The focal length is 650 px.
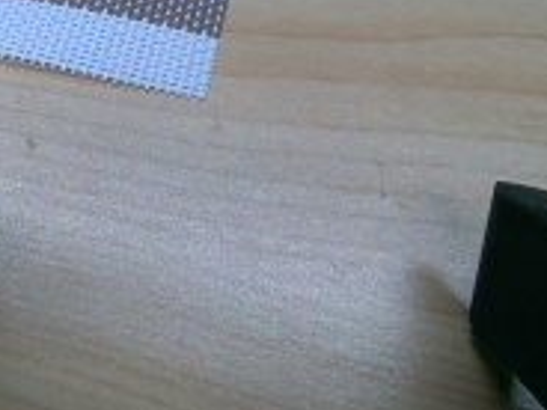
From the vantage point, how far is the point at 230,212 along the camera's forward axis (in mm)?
110

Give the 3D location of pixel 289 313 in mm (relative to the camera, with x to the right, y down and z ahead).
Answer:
(2, 17, 104)

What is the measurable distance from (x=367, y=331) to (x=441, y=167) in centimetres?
3.4

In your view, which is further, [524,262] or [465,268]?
[465,268]

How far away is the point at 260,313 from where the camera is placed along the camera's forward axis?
4.08 inches

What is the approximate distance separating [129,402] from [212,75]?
0.199 feet

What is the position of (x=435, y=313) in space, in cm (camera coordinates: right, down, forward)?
(2.5, 1.7, 10.9)

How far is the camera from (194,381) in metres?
0.097

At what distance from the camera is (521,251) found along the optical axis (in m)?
0.086

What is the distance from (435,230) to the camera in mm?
115

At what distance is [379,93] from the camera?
0.126 m

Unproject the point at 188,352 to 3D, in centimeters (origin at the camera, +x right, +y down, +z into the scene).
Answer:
(-1.3, 2.2, 9.9)

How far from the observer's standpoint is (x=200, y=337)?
100 millimetres

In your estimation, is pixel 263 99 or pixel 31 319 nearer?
pixel 31 319

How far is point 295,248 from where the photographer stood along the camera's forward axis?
4.30 inches

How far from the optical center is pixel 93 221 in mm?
105

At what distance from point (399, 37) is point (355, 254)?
4.8cm

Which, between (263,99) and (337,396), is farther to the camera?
(263,99)

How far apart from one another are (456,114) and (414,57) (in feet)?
0.046

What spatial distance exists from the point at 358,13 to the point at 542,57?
0.119 feet

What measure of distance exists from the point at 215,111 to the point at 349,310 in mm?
42
